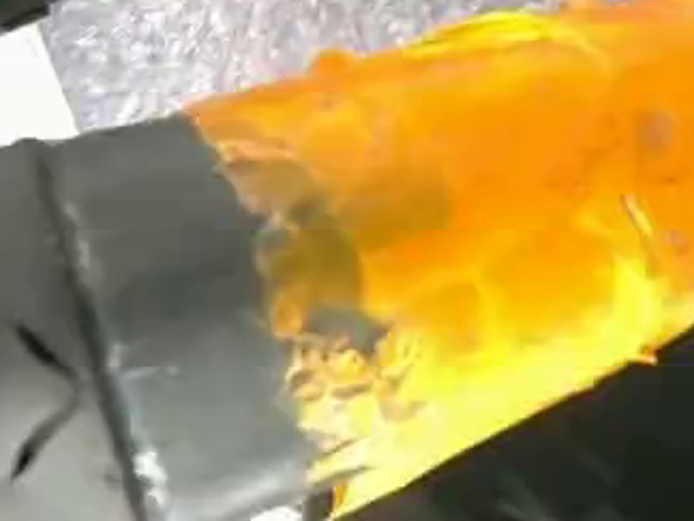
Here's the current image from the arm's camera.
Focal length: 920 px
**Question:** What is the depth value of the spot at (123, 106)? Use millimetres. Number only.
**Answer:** 1303

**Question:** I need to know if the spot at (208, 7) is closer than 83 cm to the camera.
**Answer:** No

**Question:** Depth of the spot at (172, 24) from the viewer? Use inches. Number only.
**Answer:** 45.0

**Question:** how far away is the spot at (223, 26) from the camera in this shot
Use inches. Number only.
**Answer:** 42.1

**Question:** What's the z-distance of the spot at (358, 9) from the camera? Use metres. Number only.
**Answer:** 0.900

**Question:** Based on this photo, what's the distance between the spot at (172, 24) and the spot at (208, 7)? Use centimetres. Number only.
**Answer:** 8.2

